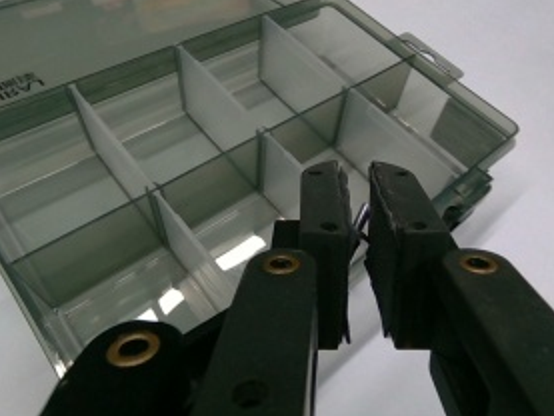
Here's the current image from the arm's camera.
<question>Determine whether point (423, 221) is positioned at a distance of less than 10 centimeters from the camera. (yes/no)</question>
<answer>yes</answer>
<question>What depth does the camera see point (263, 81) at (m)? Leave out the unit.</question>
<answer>0.242</answer>
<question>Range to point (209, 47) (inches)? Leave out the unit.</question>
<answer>8.2</answer>
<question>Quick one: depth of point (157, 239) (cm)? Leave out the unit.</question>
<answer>17.8</answer>
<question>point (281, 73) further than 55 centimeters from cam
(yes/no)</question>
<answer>no</answer>
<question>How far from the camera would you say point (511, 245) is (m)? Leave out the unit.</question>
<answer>0.198</answer>
